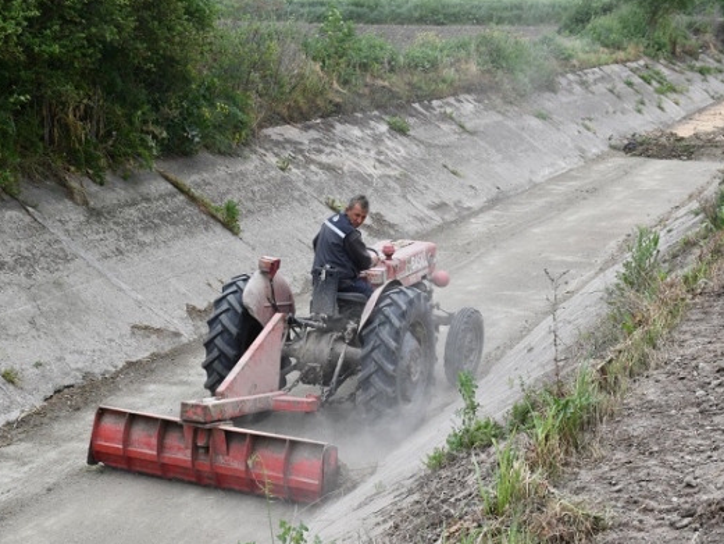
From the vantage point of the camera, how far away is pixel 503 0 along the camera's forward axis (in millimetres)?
52914

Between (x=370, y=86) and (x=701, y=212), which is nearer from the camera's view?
(x=701, y=212)

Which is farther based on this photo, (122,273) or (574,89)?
(574,89)

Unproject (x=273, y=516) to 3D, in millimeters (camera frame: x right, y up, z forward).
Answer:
(-650, -1787, 8321)

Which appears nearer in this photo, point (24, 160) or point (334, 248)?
point (334, 248)

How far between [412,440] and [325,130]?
12.6 meters

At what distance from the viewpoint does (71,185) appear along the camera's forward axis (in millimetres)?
14423

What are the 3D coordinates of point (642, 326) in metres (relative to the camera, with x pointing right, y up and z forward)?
(2.37, -0.46, 9.61)

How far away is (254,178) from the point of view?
18006 mm

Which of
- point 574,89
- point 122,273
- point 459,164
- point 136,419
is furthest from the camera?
point 574,89

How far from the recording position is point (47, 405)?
35.5ft

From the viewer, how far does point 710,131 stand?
3254cm

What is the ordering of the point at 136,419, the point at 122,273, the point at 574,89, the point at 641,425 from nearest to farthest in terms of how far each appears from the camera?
the point at 641,425 → the point at 136,419 → the point at 122,273 → the point at 574,89

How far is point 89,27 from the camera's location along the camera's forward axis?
13729 mm

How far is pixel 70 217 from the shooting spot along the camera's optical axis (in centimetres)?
1385

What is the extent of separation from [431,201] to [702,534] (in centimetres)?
1570

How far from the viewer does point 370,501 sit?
26.0 ft

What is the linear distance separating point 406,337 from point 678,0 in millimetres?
38177

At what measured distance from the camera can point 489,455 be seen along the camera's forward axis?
298 inches

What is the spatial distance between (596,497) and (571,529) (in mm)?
507

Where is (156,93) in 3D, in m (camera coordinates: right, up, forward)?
(-2.96, 2.56, 16.44)

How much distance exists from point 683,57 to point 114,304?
36941 mm

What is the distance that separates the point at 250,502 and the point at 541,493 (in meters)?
2.94
